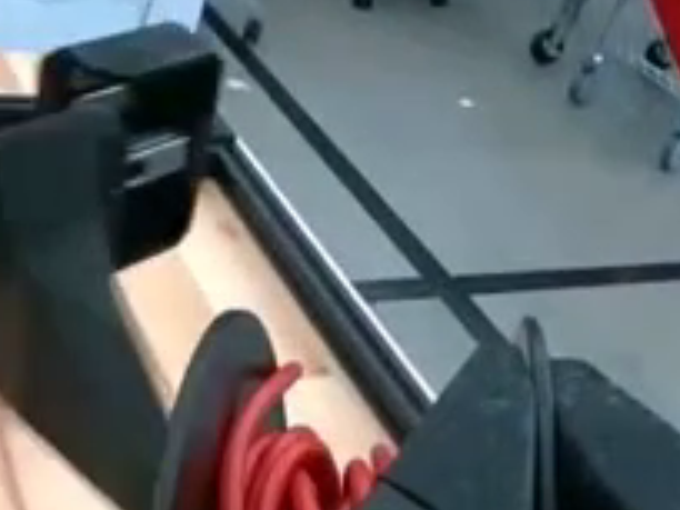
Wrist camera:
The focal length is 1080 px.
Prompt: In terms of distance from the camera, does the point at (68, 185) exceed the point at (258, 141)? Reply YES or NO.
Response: NO.

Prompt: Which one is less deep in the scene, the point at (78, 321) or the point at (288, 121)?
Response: point at (78, 321)

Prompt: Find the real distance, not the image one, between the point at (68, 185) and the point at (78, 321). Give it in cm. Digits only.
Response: 2.7

